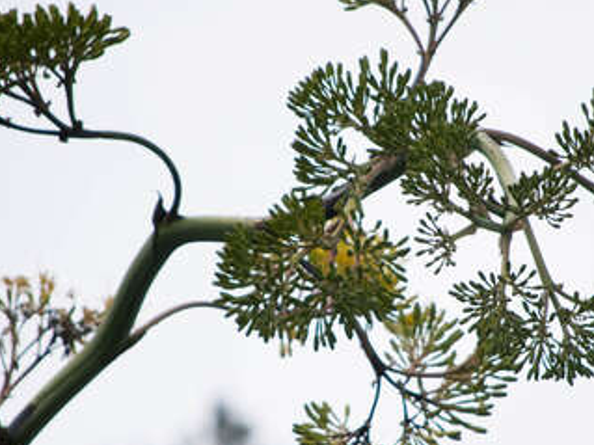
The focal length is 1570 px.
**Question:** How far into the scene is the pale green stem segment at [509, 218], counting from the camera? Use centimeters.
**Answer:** 226.5 centimeters.

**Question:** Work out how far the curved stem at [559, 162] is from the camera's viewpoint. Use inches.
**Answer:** 90.2 inches.

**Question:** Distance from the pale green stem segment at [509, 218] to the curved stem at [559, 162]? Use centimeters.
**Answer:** 11.5 centimeters.

